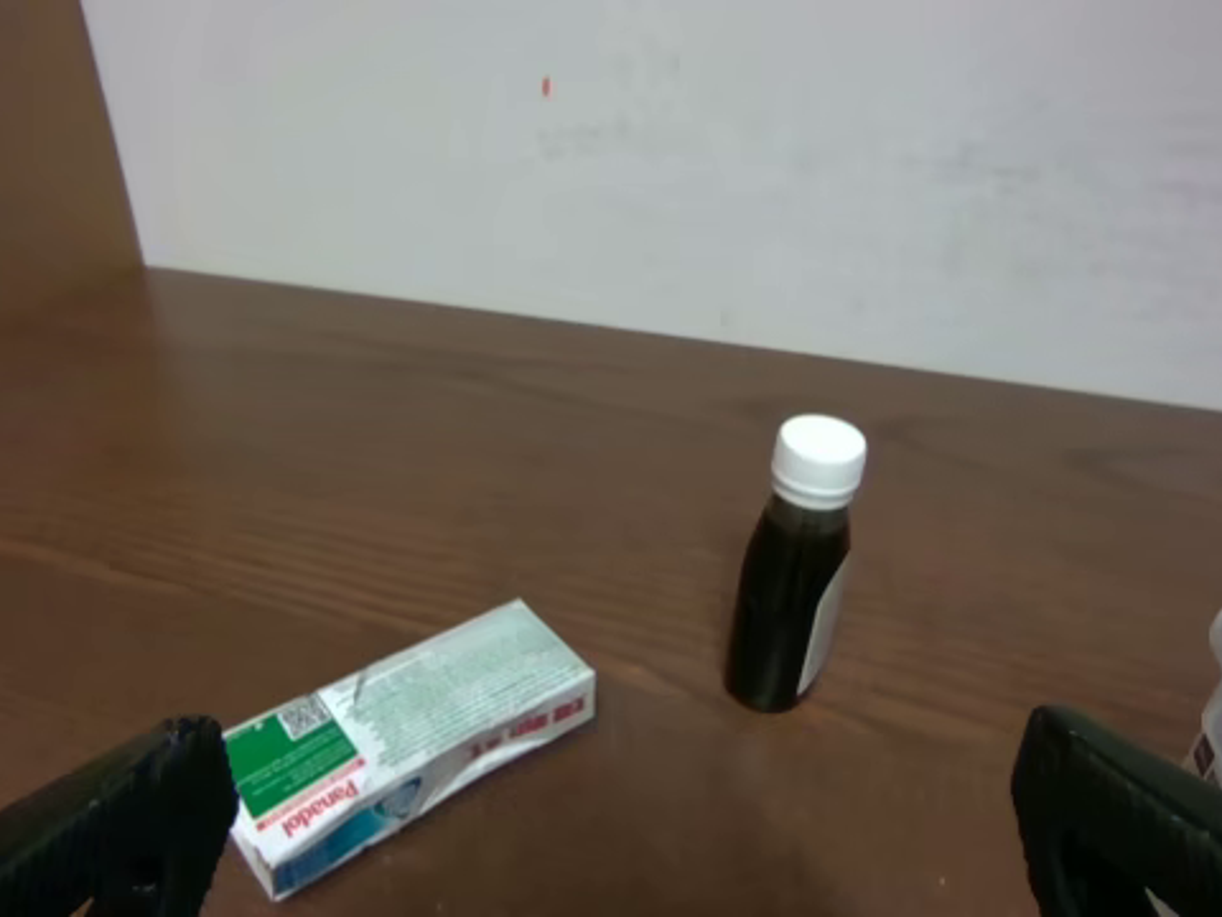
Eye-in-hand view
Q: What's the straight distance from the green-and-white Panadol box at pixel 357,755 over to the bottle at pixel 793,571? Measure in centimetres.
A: 15 centimetres
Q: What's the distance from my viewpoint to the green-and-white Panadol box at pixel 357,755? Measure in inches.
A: 10 inches
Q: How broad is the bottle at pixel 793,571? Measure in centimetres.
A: 3 centimetres
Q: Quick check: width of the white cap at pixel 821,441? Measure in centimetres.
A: 3 centimetres
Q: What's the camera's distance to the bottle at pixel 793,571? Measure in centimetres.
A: 29 centimetres
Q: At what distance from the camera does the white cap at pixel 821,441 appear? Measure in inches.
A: 11 inches
